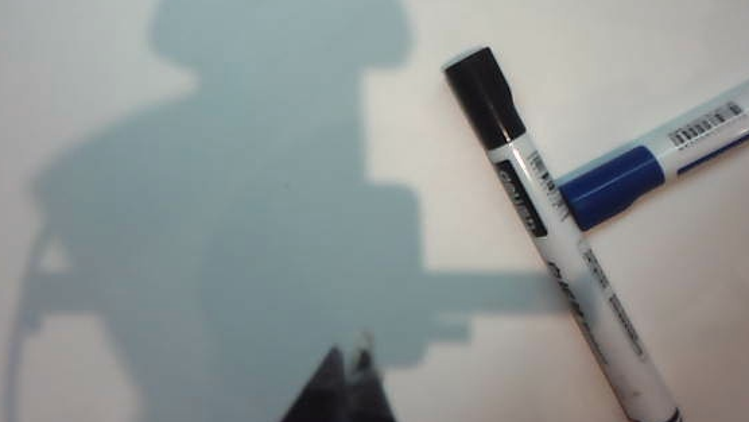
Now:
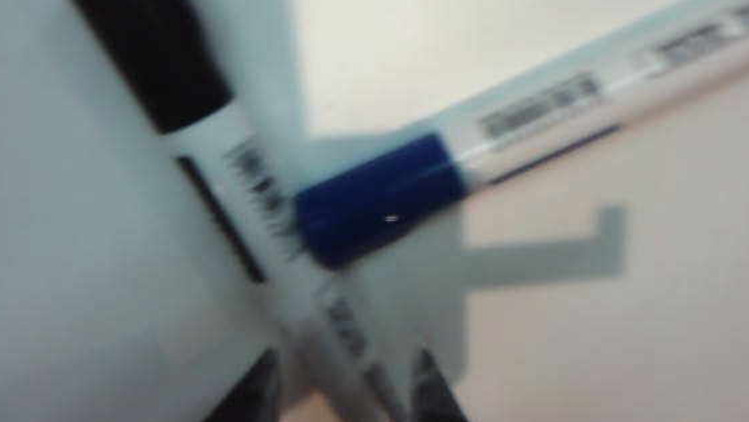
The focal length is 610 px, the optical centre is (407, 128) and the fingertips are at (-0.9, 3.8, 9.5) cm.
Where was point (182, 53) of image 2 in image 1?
[502, 106]
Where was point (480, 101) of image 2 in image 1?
[665, 127]
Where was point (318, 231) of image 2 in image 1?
[578, 203]
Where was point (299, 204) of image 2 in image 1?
[562, 190]
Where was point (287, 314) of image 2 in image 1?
[559, 255]
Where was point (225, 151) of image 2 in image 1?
[525, 157]
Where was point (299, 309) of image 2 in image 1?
[567, 252]
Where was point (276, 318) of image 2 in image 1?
[552, 258]
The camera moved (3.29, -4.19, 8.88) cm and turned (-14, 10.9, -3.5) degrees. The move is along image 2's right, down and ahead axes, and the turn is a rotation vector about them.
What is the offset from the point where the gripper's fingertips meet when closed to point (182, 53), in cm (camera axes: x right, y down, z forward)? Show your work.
Match in image 1: (502, 106)
Lens distortion: small
Corrected for the turn = (502, 106) rotated by (14, -10.9, 3.5) degrees = (392, -44)
Shift in x = 392 - 182 = 210 px
Pixels from centre = 392 - 407 = -15 px
Depth = (focal length * move right - pixels from centre * move ahead) / shift = (610 * 3.29 - (-15) * 8.88) / 210 = (2006.9 - (-133.2)) / 210 = 2140.1 / 210 = 10.2 cm
Right of the camera = (x - centre x) * depth / focal length = (182 - 407) * 10.2 / 610 = -3.8 cm
Down from the camera = (y - centre y) * depth / focal length = (53 - 128) * 10.2 / 610 = -1.3 cm
Offset = (right, down, depth) - fingertips = (-3.8, -1.3, 10.2) - (-0.9, 3.8, 9.5) = (-2.9, -5.1, 0.7) cm
Is that point where the fingertips would close? no
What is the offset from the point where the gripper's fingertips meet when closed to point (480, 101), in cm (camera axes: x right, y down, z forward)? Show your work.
Match in image 1: (665, 127)
Lens distortion: small
Corrected for the turn = (665, 127) rotated by (14, -10.9, 3.5) degrees = (546, -9)
Shift in y = -9 - 101 = -110 px
Pixels from centre = -9 - 128 = -137 px
Depth = (focal length * move down - pixels from centre * move ahead) / shift = (610 * (-4.19) - (-137) * 8.88) / (-110) = (-2555.9 - (-1216.56)) / (-110) = -1339.34 / (-110) = 12.2 cm
Right of the camera = (x - centre x) * depth / focal length = (480 - 407) * 12.2 / 610 = 1.5 cm
Down from the camera = (y - centre y) * depth / focal length = (101 - 128) * 12.2 / 610 = -0.5 cm
Offset = (right, down, depth) - fingertips = (1.5, -0.5, 12.2) - (-0.9, 3.8, 9.5) = (2.4, -4.3, 2.7) cm
Is that point where the fingertips would close? no
